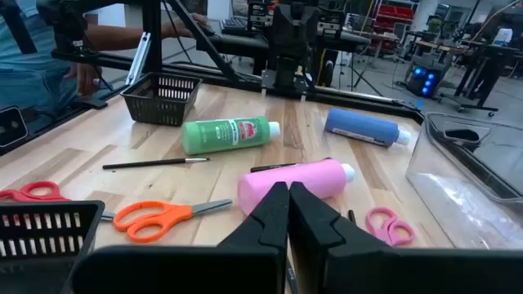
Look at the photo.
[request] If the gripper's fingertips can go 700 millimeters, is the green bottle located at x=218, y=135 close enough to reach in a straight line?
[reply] yes
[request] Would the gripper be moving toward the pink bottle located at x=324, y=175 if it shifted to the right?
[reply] yes
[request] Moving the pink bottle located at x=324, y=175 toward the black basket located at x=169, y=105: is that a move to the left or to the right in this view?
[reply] left
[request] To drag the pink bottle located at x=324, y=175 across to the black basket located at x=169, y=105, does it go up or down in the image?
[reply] up
